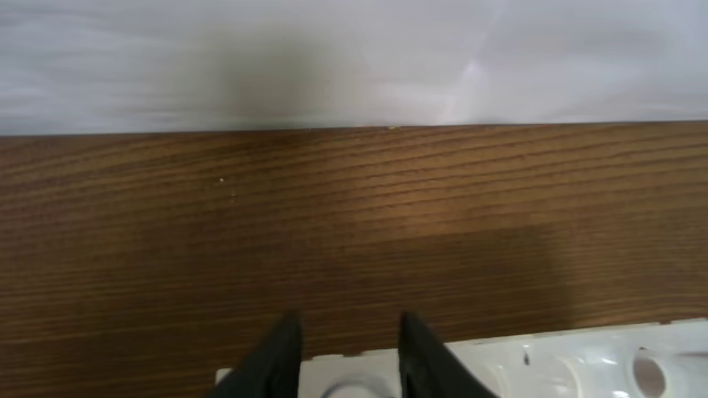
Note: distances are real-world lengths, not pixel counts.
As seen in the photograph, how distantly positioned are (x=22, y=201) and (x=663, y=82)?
0.413 metres

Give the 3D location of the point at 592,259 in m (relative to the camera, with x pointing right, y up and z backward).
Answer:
(0.155, -0.037, -0.224)

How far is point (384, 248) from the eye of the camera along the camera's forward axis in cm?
21.7

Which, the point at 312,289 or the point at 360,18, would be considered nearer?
the point at 360,18

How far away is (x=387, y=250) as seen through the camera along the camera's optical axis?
0.217 metres

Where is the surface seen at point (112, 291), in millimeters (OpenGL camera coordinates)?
(-130, -51, -197)

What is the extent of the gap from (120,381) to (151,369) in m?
0.015

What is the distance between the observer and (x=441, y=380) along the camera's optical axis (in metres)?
0.061

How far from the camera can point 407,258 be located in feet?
0.709

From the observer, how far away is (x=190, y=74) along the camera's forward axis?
20.0 centimetres

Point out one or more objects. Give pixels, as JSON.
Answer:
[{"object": "rack", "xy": [575, 359]}]

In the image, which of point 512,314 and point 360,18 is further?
point 512,314

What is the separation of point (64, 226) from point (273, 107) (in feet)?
0.470

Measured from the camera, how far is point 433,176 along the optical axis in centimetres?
24.0

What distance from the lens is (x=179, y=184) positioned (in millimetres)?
226

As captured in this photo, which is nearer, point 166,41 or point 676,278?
point 166,41

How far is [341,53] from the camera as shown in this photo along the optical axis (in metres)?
0.195

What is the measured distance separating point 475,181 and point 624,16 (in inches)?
4.60
